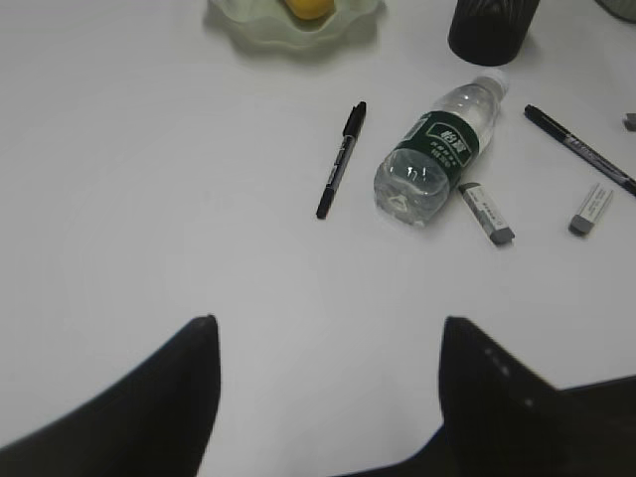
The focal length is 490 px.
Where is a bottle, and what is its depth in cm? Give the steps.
Location: (415, 178)
Edges: (417, 122), (470, 162)
Span in the image = sqrt((470 - 417)^2 + (162 - 122)^2) = 66 px
Actual span: about 5.4 cm
Distance from the camera = focal length * actual span / span in the image = 490 * 5.4 / 66 = 40.1 cm
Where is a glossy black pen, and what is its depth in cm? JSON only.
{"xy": [356, 118], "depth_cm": 46.2}
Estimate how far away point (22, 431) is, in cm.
31.2
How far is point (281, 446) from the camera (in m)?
0.31
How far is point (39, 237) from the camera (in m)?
0.39
